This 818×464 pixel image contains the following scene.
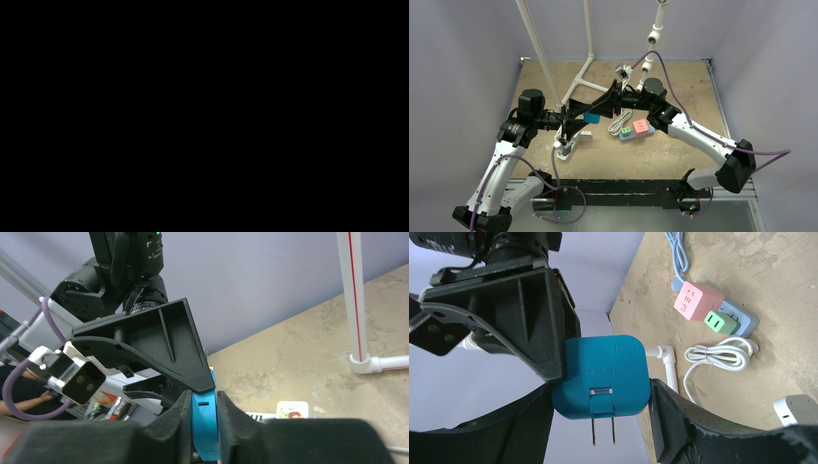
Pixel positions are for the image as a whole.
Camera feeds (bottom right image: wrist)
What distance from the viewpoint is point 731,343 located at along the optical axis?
374 millimetres

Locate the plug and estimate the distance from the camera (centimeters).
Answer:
(604, 377), 12.6 centimeters

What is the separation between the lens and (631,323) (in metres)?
0.805

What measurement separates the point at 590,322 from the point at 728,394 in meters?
0.730

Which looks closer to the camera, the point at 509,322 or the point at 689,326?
the point at 509,322

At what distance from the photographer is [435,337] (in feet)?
0.628

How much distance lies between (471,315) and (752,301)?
419 mm

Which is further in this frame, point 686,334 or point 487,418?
point 686,334

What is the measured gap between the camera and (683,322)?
1.755 ft

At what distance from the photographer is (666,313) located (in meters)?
0.602

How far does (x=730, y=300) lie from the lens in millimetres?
410

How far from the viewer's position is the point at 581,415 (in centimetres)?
12.3

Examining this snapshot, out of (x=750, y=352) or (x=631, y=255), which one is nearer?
(x=750, y=352)

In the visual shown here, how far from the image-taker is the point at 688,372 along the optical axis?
1.568 feet

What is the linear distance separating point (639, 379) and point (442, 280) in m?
0.163

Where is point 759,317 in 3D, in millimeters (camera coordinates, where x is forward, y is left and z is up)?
(358, -249, 56)

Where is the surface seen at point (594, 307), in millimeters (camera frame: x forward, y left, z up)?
(1039, 109, 210)

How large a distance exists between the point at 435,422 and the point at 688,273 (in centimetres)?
81.9
